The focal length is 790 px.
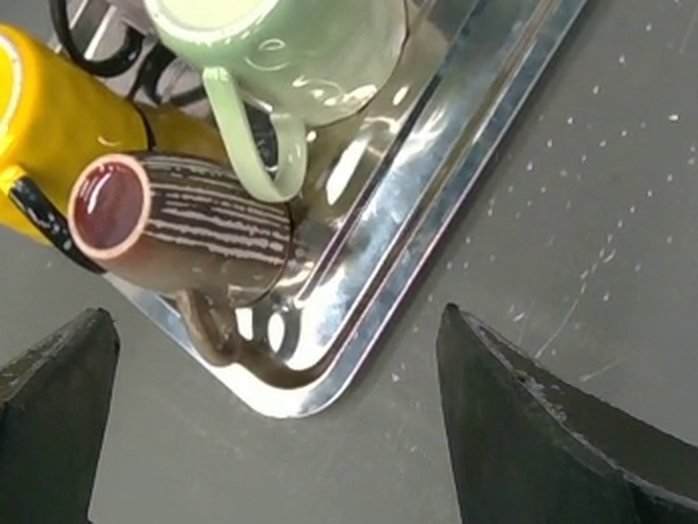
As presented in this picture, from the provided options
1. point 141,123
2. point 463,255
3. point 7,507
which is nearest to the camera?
point 7,507

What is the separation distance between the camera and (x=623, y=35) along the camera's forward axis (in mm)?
311

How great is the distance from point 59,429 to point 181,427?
0.27m

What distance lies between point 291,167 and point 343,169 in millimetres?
27

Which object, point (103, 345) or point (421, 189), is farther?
point (421, 189)

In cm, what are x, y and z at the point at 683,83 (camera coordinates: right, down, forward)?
(12.6, -6.8, 30.0)

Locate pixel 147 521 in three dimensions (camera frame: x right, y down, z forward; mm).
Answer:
(-97, 123, 373)

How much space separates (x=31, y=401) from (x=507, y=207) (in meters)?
0.25

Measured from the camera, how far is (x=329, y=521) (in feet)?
1.10

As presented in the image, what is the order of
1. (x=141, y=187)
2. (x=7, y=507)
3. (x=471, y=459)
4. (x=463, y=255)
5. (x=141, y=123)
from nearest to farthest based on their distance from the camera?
(x=7, y=507) → (x=471, y=459) → (x=141, y=187) → (x=463, y=255) → (x=141, y=123)

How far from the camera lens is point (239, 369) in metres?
0.35

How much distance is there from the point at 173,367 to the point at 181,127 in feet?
0.40

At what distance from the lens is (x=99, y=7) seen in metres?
0.43

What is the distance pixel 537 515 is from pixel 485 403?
0.97 inches

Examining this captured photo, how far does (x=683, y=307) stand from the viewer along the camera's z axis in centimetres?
29.1

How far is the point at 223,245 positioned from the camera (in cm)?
31.6

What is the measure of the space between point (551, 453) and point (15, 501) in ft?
0.21

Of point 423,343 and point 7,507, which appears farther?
point 423,343

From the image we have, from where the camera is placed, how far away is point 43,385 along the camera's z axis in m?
0.10

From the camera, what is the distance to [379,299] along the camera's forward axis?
33.4 centimetres

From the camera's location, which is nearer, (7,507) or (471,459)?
(7,507)

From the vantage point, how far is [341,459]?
1.107ft

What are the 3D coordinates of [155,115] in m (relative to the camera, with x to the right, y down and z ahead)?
(-0.102, -0.077, 0.403)
